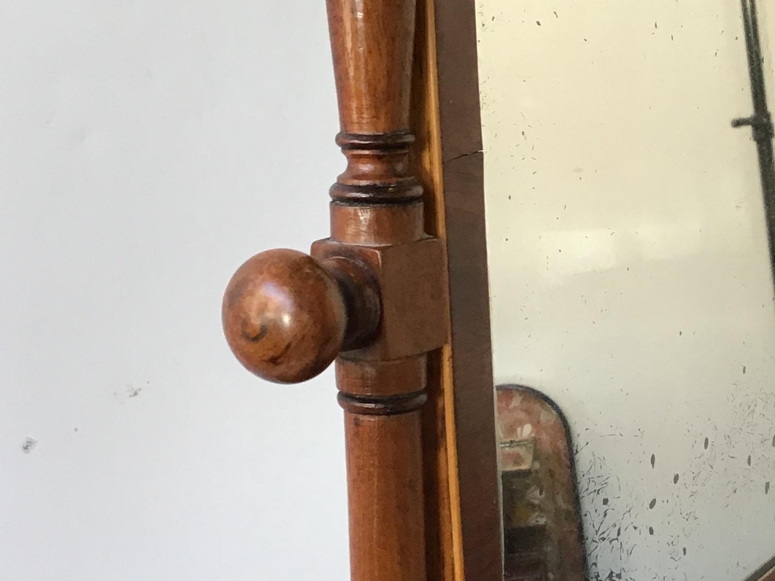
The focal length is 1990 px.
(1) Along the viewing direction, how far away is the round wooden knob near (285, 315), in inches?
Solution: 22.1
(2) So which is further, the mirror glass near (668, 165) or the mahogany mirror frame?
Solution: mirror glass
(3) Compare the depth of point (269, 474) and point (644, 211); which is closer to the camera?
Solution: point (644, 211)
(4) is the camera less than 20 inches away from point (128, 385)
True or false?
Solution: False
(5) What's the camera depth reading for point (313, 416), in inches?
Solution: 43.3
(6) In the actual world, the round wooden knob near (285, 315) is how far from the mahogany mirror frame near (452, 175), in inches?
Solution: 2.9
(7) Now find how far point (128, 385) is from the mirror glass near (668, 165). I need it in inches.
Solution: 15.9
